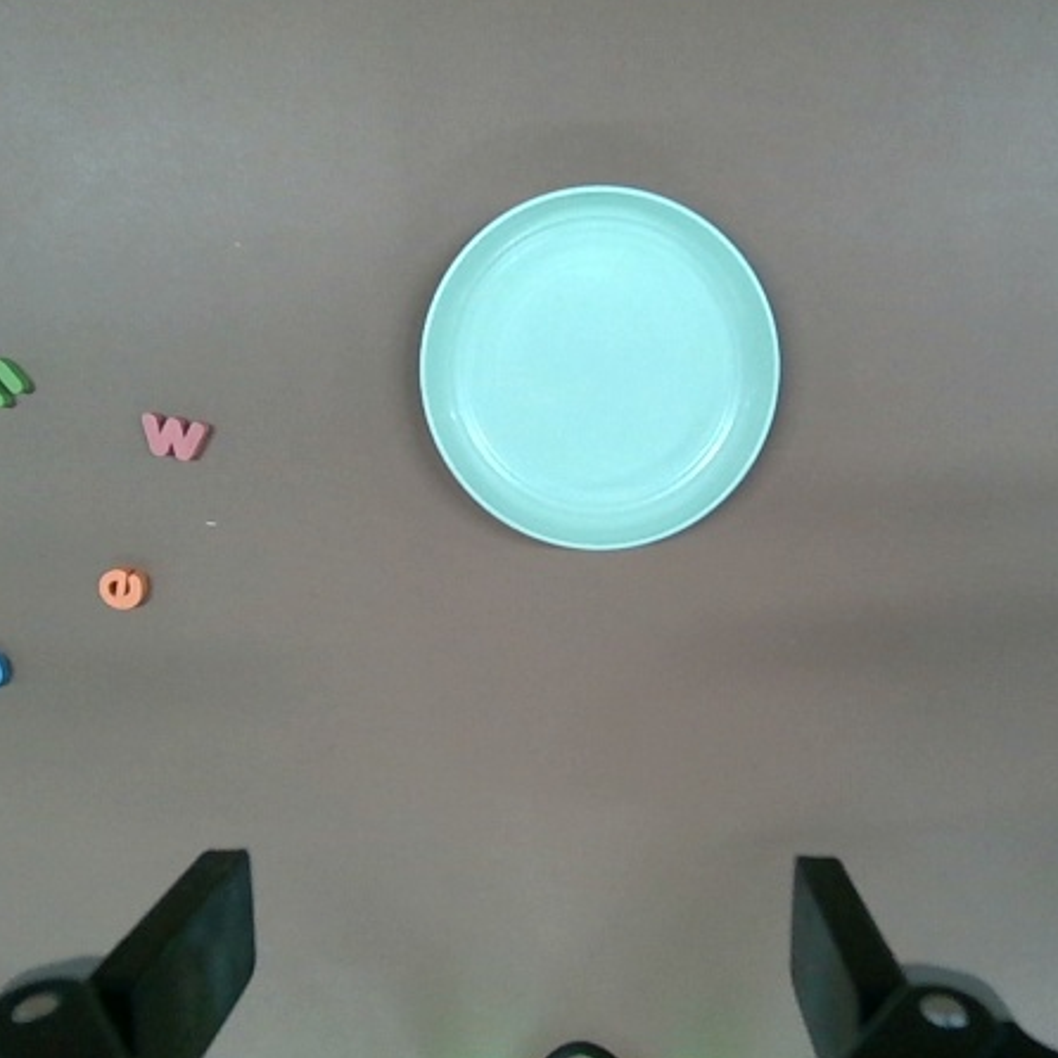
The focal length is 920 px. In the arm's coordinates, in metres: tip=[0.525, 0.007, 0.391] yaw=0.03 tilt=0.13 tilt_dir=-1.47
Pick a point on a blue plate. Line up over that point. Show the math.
Blue plate: at (598, 335)
Going straight down, the gripper lands at: (560, 484)
Offset right in the picture ≈ 0.024 m
Offset up in the picture ≈ 0.085 m
Picture right, in the arm's axes = (cos(yaw), sin(yaw)) = (cos(0.03), sin(0.03)) = (1.000, 0.030)
Picture up, in the arm's axes = (-sin(yaw), cos(yaw)) = (-0.030, 1.000)
Move = offset right × picture right + offset up × picture up = 0.024 × (1.000, 0.030) + 0.085 × (-0.030, 1.000) = (0.021, 0.086) m
New position = tip + move = (0.525, 0.007) + (0.021, 0.086) = (0.546, 0.093) m
Distance to move = √(0.021² + 0.086²) = 0.089 m
Lined up before moving (within 0.02 m)? 0.089 ≥ 0.02, so no
